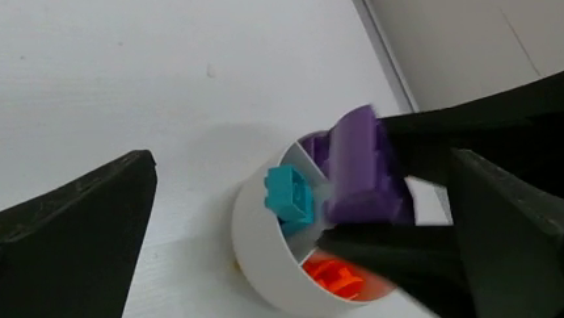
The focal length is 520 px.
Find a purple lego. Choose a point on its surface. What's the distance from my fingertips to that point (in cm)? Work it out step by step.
Where the fingertips would meet: at (296, 160), depth ~ 14.9 cm
Purple lego: at (370, 185), depth ~ 16.2 cm
Ahead = object depth - fingertip depth = 16.2 - 14.9 = 1.3 cm
Right of the fingertips ~ 2.3 cm
Down from the fingertips ~ 0.9 cm
Total distance = sqrt(ahead**2 + right**2 + down**2) = sqrt(1.3**2 + 2.3**2 + 0.9**2) = 2.8 cm
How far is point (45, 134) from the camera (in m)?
0.405
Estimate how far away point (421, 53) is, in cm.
75.4
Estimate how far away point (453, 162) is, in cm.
14.2
